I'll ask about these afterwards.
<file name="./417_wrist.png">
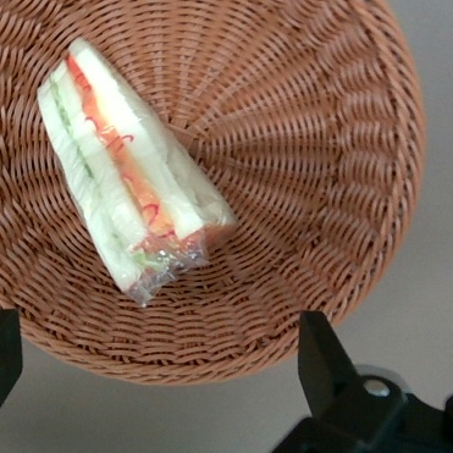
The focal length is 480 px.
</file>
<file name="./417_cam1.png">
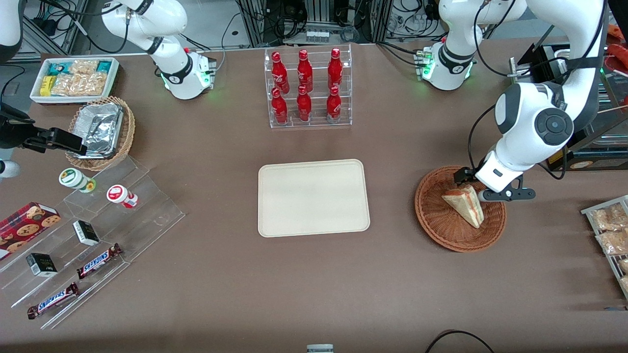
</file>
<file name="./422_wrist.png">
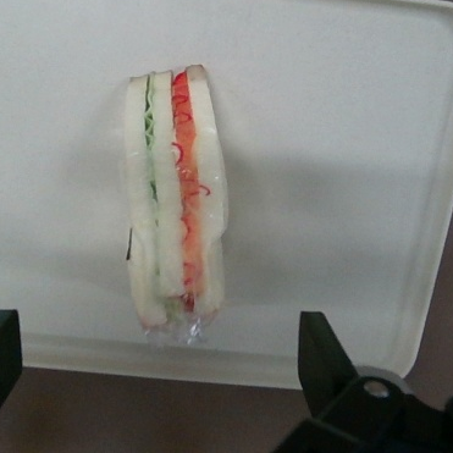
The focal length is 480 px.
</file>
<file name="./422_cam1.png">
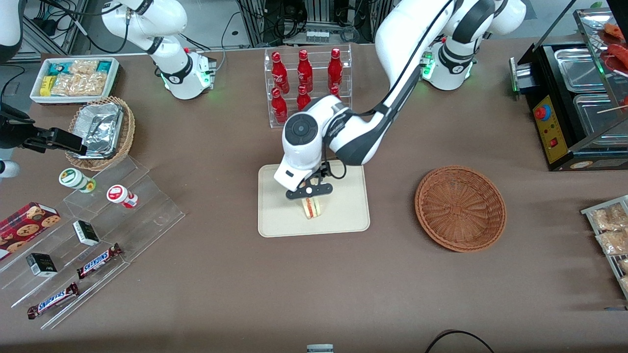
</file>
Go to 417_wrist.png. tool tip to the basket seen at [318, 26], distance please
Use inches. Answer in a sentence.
The separation between the fingertips and the basket seen at [318, 26] measures 8in.
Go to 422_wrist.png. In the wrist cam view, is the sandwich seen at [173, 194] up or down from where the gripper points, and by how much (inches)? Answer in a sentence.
In the end effector frame, the vertical misalignment between the approach axis and the sandwich seen at [173, 194] is 1in up.
